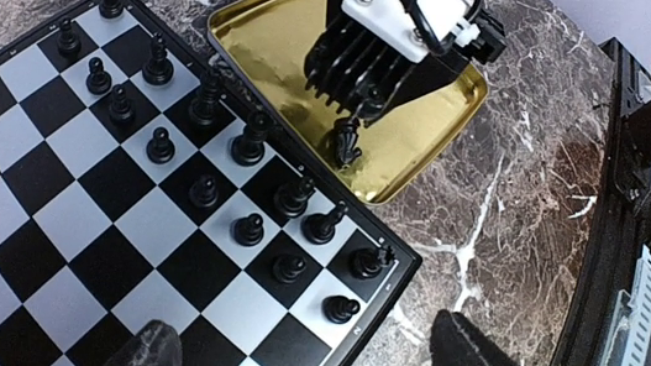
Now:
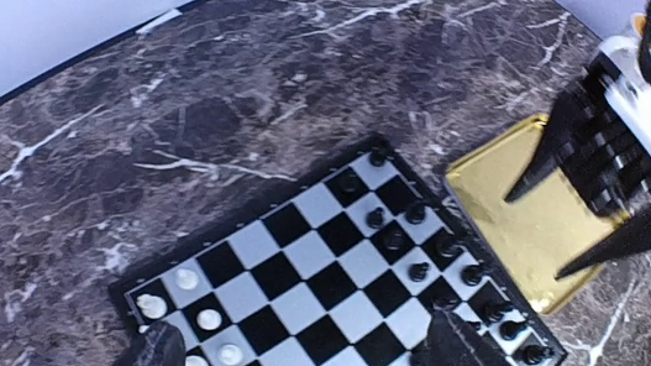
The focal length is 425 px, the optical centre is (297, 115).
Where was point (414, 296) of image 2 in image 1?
[157, 184]
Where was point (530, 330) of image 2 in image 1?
[354, 227]
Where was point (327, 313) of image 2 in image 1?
[32, 218]
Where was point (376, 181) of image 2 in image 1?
[107, 35]
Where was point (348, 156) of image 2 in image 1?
[76, 11]
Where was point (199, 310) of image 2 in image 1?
out of view
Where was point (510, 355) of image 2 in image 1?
[328, 267]
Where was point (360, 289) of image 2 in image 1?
[76, 180]
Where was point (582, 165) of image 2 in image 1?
moved
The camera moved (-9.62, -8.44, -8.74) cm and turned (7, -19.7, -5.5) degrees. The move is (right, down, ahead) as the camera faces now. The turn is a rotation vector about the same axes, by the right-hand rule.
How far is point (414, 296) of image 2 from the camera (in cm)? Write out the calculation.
Match in image 1: (157, 184)
Lens distortion: too large to triangulate
Depth ≈ 31.0 cm
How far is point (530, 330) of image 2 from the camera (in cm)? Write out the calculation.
Match in image 1: (354, 227)
Lens distortion: too large to triangulate
Depth ≈ 29.0 cm
